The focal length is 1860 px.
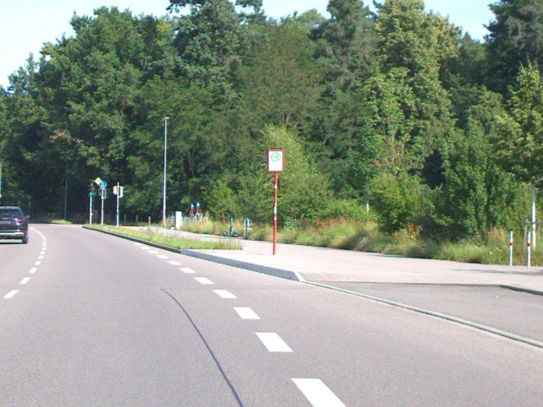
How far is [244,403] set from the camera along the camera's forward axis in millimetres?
14013

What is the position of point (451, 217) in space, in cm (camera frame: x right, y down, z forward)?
(608, 48, 6330)

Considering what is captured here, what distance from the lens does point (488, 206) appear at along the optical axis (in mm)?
61002

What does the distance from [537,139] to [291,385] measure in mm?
40724

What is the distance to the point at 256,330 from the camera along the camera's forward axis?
21.8 m

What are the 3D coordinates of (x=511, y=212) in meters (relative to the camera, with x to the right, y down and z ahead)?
(7.81, 0.29, 61.03)

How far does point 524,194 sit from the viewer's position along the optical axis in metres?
61.5

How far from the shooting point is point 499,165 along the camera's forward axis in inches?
2425

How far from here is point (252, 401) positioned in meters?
14.1

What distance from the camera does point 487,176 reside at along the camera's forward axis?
6111 cm

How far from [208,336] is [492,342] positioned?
3.14m

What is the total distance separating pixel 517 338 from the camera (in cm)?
2136

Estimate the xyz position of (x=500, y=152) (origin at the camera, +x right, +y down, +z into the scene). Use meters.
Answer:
(7.51, -1.65, 61.50)

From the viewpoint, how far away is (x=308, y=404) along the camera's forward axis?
46.1 feet
